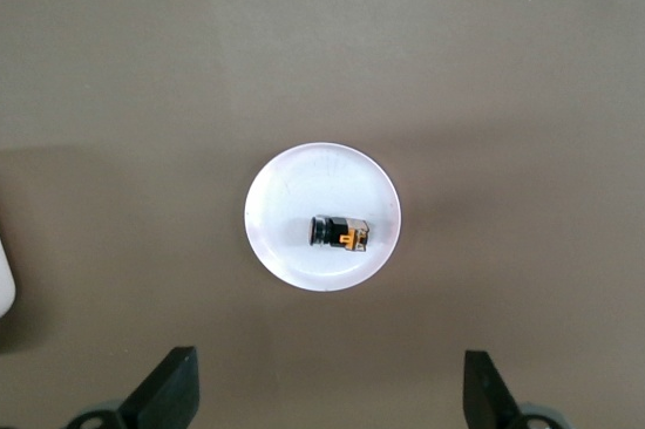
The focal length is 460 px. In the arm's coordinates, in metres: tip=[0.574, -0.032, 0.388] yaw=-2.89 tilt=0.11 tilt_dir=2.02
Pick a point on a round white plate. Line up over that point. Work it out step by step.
Round white plate: at (330, 179)
Going straight down, the gripper lands at: (345, 174)
Offset right in the image ≈ -0.019 m
Offset up in the image ≈ -0.007 m
Image right, in the arm's axes = (cos(yaw), sin(yaw)) = (cos(-2.89), sin(-2.89)) = (-0.969, -0.249)
Image up, in the arm's axes = (-sin(yaw), cos(yaw)) = (0.249, -0.969)
Move = offset right × image right + offset up × image up = -0.019 × (-0.969, -0.249) + (-0.007) × (0.249, -0.969) = (0.017, 0.012) m
Goal = tip + move = (0.574, -0.032) + (0.017, 0.012) = (0.591, -0.020) m
Length of the move = √(0.017² + 0.012²) = 0.021 m
Lined up before the move (within 0.02 m)? 0.021 ≥ 0.02, so no
